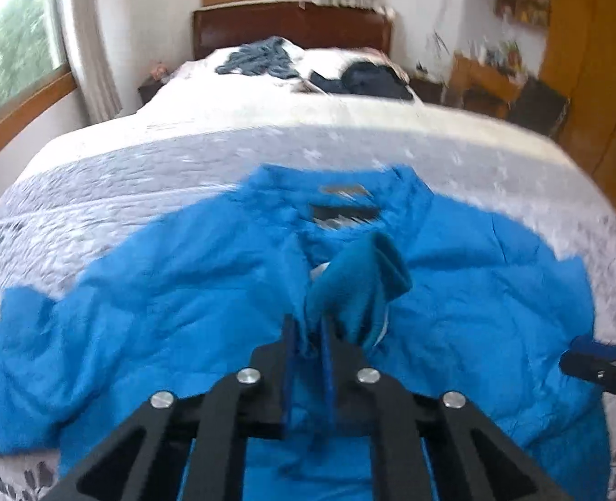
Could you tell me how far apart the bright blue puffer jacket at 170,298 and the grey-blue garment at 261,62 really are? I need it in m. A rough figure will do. Roughly 2.02 metres.
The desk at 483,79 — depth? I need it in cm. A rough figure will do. Roughly 167 centimetres.
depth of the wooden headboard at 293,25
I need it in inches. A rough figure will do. Roughly 72 inches.
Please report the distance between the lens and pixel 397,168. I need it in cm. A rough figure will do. Roughly 30 centimetres.
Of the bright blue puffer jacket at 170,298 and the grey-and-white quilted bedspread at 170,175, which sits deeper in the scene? The grey-and-white quilted bedspread.
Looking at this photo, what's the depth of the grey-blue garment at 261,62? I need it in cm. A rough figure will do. Roughly 166 centimetres.
